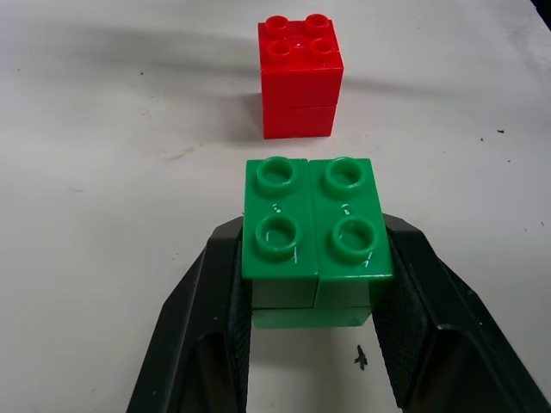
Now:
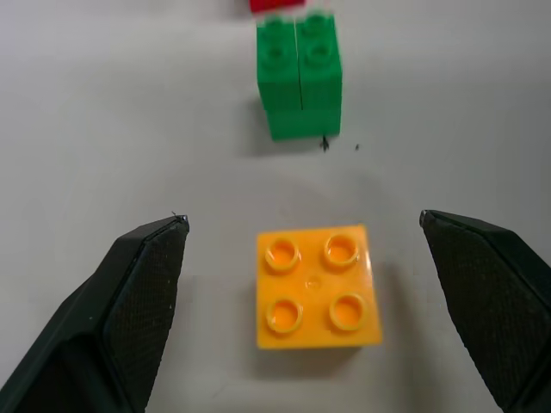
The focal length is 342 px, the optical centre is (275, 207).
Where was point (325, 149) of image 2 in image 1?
[356, 366]
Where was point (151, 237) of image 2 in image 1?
on the gripper
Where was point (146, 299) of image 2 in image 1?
on the gripper
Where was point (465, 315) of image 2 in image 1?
on the gripper
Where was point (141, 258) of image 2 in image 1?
on the gripper
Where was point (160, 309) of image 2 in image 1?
on the gripper
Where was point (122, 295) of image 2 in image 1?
on the gripper
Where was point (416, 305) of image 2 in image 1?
out of view
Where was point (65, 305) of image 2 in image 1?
on the gripper
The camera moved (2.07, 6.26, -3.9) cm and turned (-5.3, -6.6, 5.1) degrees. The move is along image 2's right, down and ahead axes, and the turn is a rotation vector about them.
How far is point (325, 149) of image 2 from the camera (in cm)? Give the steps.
Same point in image 1: (356, 366)
Lens distortion: small
Without the rotation = (356, 366) rotated by (5.3, 6.6, -5.1) degrees = (408, 325)
Disparity in y = 325 - 149 = 176 px
Pixels from centre = 325 - 207 = 118 px
Depth = (focal length * move down - pixels from centre * move ahead) / disparity = (342 * 6.26 - 118 * (-3.9)) / 176 = (2140.92 - (-460.2)) / 176 = 2601.12 / 176 = 14.8 cm
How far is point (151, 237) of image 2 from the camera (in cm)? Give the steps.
Same point in image 1: it moves with the camera, so can't triangulate
Depth by eye ≈ 7.9 cm
